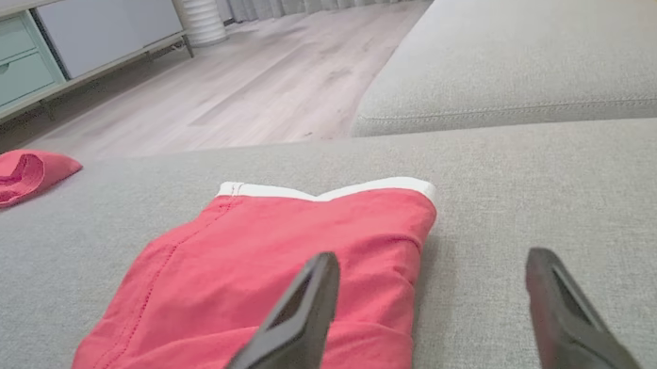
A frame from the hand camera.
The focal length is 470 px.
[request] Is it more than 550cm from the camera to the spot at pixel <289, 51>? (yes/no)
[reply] No.
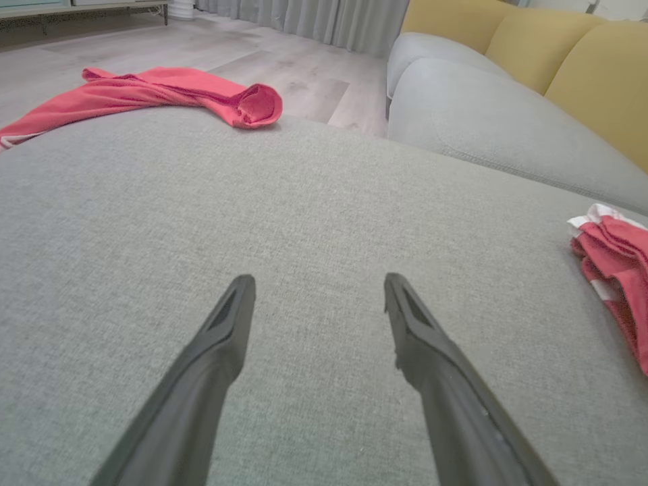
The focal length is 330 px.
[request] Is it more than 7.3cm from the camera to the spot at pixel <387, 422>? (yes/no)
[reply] Yes.
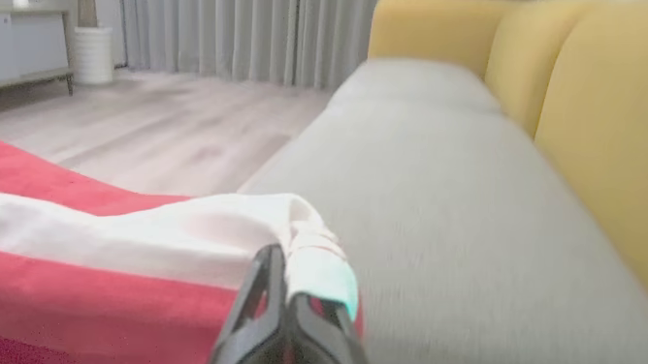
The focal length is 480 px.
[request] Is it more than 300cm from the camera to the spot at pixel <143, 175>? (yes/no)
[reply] No.
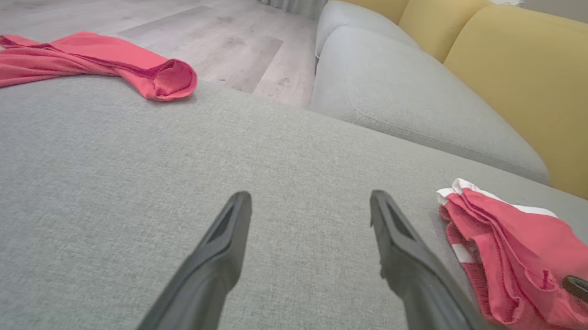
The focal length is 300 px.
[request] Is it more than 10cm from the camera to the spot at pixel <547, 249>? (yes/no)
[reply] Yes.
